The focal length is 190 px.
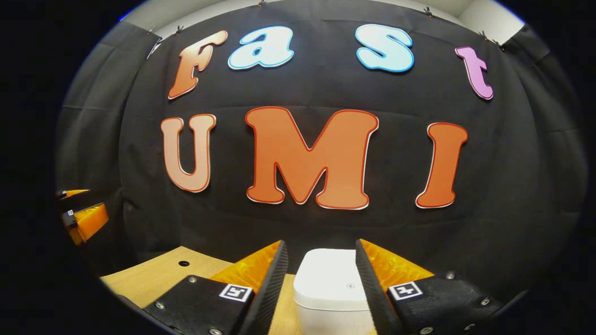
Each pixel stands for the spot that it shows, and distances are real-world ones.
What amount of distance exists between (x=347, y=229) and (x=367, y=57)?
576 mm

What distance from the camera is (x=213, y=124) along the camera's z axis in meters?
0.48

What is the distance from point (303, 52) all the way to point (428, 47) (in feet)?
1.49

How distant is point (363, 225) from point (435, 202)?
0.777 ft

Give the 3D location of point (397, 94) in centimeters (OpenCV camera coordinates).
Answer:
(26.7, -23.0, 40.5)

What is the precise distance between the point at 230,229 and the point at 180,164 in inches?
11.68

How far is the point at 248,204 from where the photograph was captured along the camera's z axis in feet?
1.63

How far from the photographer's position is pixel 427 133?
1.307 ft

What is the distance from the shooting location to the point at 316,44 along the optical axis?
442mm

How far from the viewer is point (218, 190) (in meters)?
0.50

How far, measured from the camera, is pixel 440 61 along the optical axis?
37.0 cm

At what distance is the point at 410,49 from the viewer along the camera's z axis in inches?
15.27

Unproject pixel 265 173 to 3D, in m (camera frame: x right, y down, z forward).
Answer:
(-0.085, 0.017, 0.466)

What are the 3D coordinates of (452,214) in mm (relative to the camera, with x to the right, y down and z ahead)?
(496, 183, 412)

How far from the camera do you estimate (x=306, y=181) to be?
45.2 centimetres

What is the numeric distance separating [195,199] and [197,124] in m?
0.27

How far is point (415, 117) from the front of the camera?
0.40m

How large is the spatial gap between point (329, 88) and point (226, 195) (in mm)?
446
